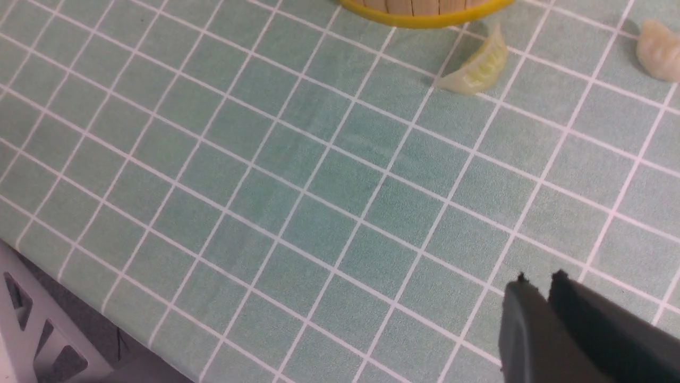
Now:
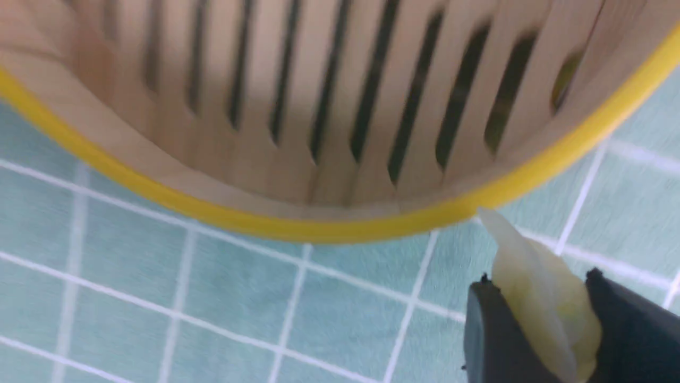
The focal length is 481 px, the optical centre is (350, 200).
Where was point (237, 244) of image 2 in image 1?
[347, 45]
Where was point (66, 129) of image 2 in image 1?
out of view
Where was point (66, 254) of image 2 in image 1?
[255, 43]
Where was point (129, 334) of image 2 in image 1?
[273, 92]
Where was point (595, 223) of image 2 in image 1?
[548, 49]
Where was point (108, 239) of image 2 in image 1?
[279, 37]
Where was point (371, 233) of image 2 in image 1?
out of view
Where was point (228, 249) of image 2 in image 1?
[342, 48]
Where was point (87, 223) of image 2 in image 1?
[271, 28]
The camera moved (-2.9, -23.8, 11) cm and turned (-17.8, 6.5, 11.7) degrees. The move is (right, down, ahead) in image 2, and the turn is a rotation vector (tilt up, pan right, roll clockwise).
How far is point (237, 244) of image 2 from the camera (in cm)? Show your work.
In image 1: (347, 45)
Lens distortion: small
With the camera's turn undone = (347, 45) rotated by (17.8, -6.5, -11.7) degrees = (232, -136)
Parallax in y = -136 - 244 = -380 px
Pixels from centre = -136 - 200 = -336 px
Depth = (focal length * move down - pixels from centre * move ahead) / parallax = (481 * (-23.8) - (-336) * 11) / (-380) = (-11447.8 - (-3696)) / (-380) = -7751.8 / (-380) = 20.4 cm
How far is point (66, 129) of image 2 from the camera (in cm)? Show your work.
In image 1: out of view, so can't triangulate
Depth ~ 13.1 cm
